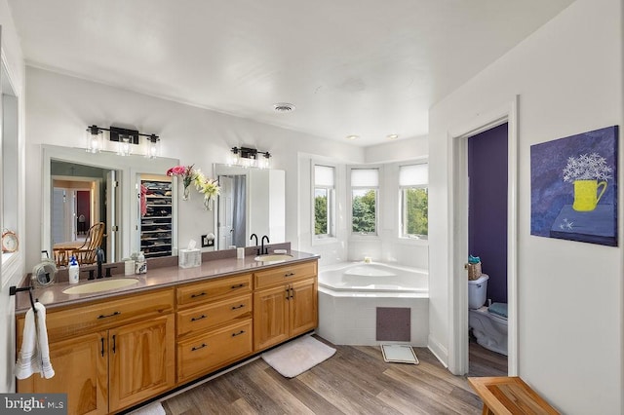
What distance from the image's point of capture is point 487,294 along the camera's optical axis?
11.3 feet

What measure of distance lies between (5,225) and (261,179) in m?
2.23

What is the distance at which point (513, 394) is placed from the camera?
5.19 ft

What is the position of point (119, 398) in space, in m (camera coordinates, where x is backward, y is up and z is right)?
(-1.91, -1.31, -1.31)

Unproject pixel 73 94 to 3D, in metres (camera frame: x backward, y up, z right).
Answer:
(-2.23, 0.90, -1.90)

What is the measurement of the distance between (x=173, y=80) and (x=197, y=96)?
37cm

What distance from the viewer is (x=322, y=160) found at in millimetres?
4488

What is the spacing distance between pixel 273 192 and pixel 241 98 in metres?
1.25

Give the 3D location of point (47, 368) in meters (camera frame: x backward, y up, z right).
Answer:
(-1.49, -0.86, -1.41)

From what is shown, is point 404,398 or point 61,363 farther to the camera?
point 404,398

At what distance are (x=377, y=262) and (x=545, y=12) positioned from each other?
3804 mm

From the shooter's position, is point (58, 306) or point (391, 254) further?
point (391, 254)

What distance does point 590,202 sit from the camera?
1.28 m

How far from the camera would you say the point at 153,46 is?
181cm

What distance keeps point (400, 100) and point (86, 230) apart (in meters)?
2.99

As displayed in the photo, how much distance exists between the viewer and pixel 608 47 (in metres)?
1.22

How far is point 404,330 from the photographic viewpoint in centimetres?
302

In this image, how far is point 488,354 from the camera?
285cm

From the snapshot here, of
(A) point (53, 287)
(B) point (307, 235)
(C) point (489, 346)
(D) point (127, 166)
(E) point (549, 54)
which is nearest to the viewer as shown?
(E) point (549, 54)

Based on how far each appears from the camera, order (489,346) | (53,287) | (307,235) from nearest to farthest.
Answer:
1. (53,287)
2. (489,346)
3. (307,235)

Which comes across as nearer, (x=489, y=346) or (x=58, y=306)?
(x=58, y=306)

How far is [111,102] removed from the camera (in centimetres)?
241

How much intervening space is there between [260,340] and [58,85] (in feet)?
8.99
